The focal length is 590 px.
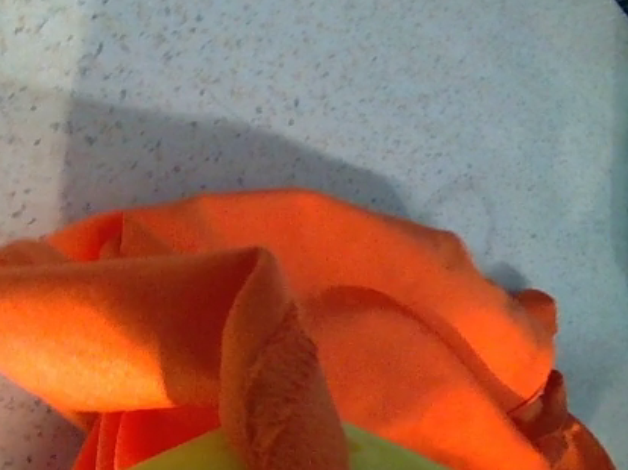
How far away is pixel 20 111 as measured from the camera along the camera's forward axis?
0.21 metres

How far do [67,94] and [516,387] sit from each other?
0.29 metres

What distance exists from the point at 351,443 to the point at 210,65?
0.752 ft

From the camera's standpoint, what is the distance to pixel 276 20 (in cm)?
30.4

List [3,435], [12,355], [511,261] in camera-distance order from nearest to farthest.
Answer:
[12,355] < [3,435] < [511,261]

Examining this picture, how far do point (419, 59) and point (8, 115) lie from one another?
26.4cm

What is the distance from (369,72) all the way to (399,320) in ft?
0.49

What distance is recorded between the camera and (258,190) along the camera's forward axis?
0.28 m

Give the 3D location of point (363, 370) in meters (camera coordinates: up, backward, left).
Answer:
(-0.066, -0.288, -0.023)

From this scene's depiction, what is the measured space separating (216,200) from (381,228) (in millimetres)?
89

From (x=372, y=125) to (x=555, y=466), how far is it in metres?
0.24

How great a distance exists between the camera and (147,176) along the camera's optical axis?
0.25 meters

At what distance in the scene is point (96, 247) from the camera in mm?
215

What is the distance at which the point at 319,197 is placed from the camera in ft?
0.94

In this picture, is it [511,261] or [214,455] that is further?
[511,261]

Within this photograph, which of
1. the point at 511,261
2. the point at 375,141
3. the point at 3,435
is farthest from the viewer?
the point at 511,261

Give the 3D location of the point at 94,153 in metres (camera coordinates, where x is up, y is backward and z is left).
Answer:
(0.033, -0.234, 0.089)

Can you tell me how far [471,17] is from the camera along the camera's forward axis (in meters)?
0.43

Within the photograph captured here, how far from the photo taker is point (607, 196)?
24.01 inches

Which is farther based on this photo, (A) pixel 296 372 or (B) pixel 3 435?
(B) pixel 3 435

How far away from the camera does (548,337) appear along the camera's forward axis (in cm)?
36.4

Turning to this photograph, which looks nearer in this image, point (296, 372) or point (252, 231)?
point (296, 372)

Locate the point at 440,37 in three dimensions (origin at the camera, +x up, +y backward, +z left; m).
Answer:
(0.135, -0.407, -0.086)
